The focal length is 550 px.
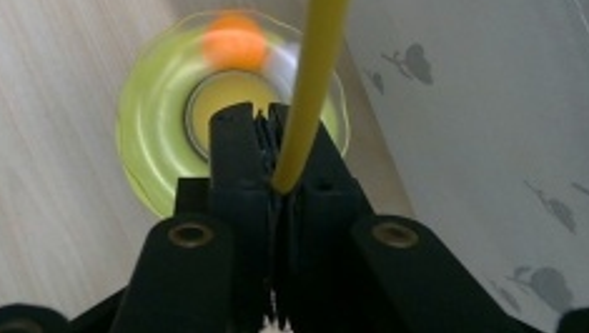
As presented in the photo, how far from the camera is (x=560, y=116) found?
16.9 centimetres

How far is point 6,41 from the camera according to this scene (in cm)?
27.2

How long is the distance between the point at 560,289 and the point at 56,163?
0.240 metres

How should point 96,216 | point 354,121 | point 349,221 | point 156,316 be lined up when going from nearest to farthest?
point 156,316 → point 349,221 → point 96,216 → point 354,121

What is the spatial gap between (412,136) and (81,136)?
17.4 cm

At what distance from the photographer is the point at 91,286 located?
29.8cm

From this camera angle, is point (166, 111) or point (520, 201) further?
point (520, 201)

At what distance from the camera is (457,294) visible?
0.067m

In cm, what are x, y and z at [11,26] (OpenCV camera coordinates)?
(-15.4, -7.6, 27.2)

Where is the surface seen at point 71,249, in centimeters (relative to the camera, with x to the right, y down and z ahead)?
(-12.4, 4.7, 29.4)

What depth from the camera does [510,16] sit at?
0.167 meters

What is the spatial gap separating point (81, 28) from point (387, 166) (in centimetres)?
19.0

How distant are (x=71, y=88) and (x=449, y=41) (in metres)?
0.195

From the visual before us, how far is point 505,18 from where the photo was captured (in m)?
0.170

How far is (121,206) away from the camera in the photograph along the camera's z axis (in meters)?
0.297

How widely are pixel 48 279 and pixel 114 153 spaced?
3.12 inches

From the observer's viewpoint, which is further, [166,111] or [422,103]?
[422,103]

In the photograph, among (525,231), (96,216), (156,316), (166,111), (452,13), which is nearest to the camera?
(156,316)

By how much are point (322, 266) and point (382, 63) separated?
0.651 feet

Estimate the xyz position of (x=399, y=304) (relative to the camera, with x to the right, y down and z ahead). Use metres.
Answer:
(0.011, 0.015, 0.065)

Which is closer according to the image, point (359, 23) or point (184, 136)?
point (184, 136)

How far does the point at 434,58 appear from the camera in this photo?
22.0 centimetres

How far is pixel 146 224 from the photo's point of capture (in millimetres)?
300
